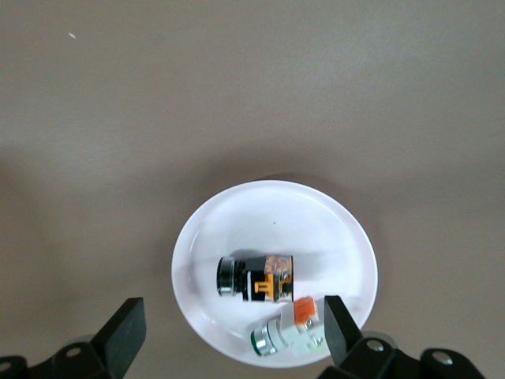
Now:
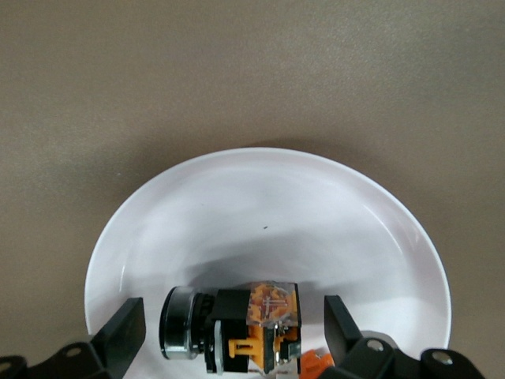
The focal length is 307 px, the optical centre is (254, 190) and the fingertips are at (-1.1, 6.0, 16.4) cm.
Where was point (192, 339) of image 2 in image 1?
[234, 284]
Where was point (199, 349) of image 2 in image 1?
[238, 289]
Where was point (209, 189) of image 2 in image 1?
[242, 201]
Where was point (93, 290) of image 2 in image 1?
[176, 260]
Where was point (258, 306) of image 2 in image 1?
[270, 266]
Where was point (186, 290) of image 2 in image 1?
[229, 259]
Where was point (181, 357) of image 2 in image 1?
[228, 295]
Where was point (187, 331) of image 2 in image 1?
[231, 279]
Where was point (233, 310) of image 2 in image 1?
[256, 267]
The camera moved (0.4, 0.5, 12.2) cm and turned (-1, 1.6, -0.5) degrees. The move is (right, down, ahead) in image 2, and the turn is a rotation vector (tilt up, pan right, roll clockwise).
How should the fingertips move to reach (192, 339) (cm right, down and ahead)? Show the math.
Same point in image 1: (234, 284)
Lens distortion: small
With the camera's turn undone = (234, 284) rotated by (1, -1.6, 0.5) degrees = (225, 278)
Shift in y = 278 - 339 = -61 px
Pixels from centre = 278 - 190 = 88 px
Depth = (focal length × move down - pixels from centre × move ahead) / shift = (307 × 0.5 - 88 × 12.2) / (-61) = (153.5 - 1073.6) / (-61) = -920.1 / (-61) = 15.1 cm
Right of the camera = (x - centre x) × depth / focal length = (192 - 254) × 15.1 / 307 = -3.0 cm
Down from the camera = (y - centre y) × depth / focal length = (339 - 190) × 15.1 / 307 = 7.3 cm
From the fingertips = (right, down, depth) - fingertips = (-3.0, 7.3, 15.1) - (-1.1, 6.0, 16.4) = (-1.9, 1.3, -1.3) cm
If I closed now, would that point be between the fingertips? maybe
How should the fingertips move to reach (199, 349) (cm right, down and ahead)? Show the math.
Same point in image 1: (238, 289)
Lens distortion: small
With the camera's turn undone = (238, 289) rotated by (1, -1.6, 0.5) degrees = (229, 283)
Shift in y = 283 - 349 = -66 px
Pixels from centre = 283 - 190 = 93 px
Depth = (focal length × move down - pixels from centre × move ahead) / shift = (307 × 0.5 - 93 × 12.2) / (-66) = (153.5 - 1134.6) / (-66) = -981.1 / (-66) = 14.9 cm
Right of the camera = (x - centre x) × depth / focal length = (199 - 254) × 14.9 / 307 = -2.7 cm
Down from the camera = (y - centre y) × depth / focal length = (349 - 190) × 14.9 / 307 = 7.7 cm
From the fingertips = (right, down, depth) - fingertips = (-2.7, 7.7, 14.9) - (-1.1, 6.0, 16.4) = (-1.6, 1.7, -1.5) cm
If I closed now, would that point be between the fingertips? maybe
